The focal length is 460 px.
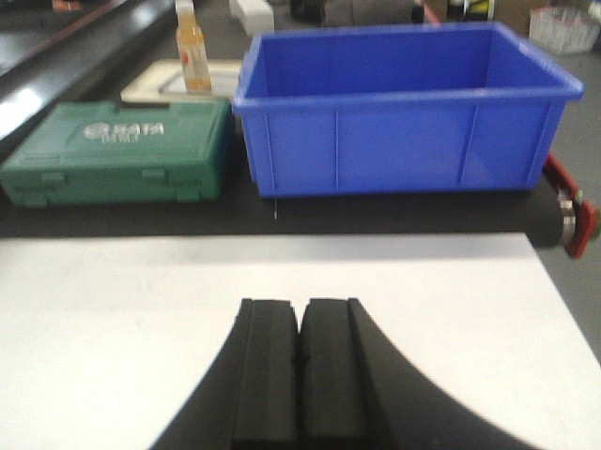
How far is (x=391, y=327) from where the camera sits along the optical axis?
57.3 centimetres

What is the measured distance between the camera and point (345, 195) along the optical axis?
2.464 feet

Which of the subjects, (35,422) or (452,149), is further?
(452,149)

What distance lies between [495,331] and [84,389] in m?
0.482

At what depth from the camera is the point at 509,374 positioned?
514mm

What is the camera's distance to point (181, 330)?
587mm

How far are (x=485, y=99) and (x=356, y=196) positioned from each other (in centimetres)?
23.8

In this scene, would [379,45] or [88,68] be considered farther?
[88,68]

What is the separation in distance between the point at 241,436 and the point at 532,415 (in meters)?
0.503

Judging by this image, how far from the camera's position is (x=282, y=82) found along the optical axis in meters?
0.952

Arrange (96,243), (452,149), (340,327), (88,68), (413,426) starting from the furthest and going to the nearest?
(88,68)
(96,243)
(452,149)
(340,327)
(413,426)

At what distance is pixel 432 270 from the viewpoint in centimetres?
64.9

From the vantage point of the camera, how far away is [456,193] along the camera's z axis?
2.417ft

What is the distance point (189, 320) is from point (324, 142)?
0.310 meters

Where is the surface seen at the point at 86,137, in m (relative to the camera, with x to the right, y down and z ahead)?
(-0.360, -0.124, 0.790)

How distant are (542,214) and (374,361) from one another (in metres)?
0.707

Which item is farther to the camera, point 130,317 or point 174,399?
point 130,317

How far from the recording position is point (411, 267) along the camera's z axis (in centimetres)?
65.5

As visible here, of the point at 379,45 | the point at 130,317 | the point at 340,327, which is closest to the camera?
the point at 340,327

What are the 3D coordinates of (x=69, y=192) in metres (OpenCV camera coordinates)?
(-0.362, -0.028, 0.737)

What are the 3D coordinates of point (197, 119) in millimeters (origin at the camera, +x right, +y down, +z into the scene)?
(-182, -161, 826)

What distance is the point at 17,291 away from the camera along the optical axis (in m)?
0.660

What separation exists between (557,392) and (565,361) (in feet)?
0.149
